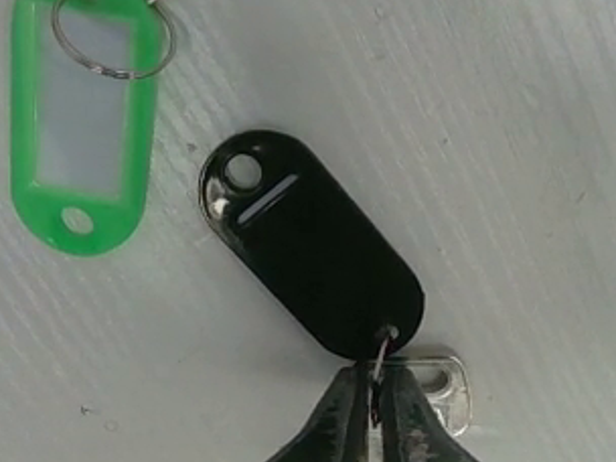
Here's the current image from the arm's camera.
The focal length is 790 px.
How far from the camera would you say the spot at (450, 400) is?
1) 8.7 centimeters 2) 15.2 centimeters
2
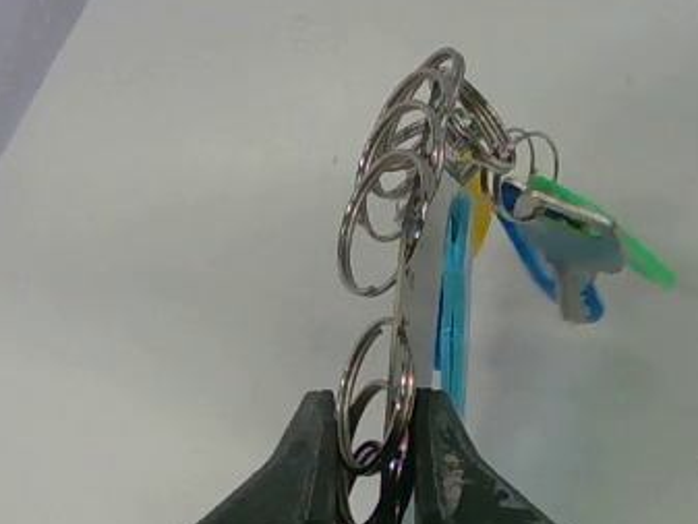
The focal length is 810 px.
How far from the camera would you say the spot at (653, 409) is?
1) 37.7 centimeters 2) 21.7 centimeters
2
